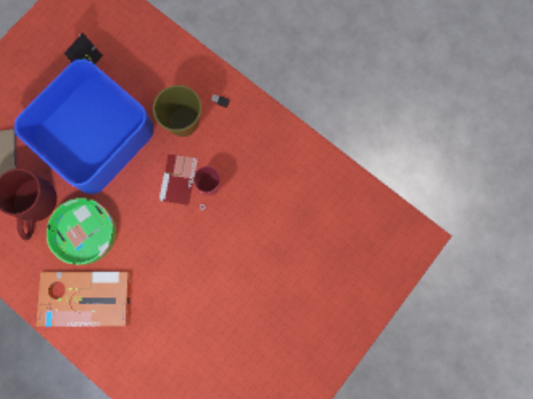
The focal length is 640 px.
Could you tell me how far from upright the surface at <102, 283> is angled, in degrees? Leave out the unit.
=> 90
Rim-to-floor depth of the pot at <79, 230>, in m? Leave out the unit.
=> 0.041
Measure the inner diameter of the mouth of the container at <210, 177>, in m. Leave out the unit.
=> 0.044
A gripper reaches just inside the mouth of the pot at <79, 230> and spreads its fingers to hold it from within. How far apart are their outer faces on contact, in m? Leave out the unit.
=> 0.106
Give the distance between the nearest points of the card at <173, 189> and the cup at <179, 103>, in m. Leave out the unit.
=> 0.034
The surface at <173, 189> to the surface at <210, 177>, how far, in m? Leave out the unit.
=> 0.069
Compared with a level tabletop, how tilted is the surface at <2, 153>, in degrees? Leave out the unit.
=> 0
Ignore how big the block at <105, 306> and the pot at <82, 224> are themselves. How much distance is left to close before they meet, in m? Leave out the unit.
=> 0.012
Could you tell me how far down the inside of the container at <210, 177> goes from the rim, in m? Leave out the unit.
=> 0.052
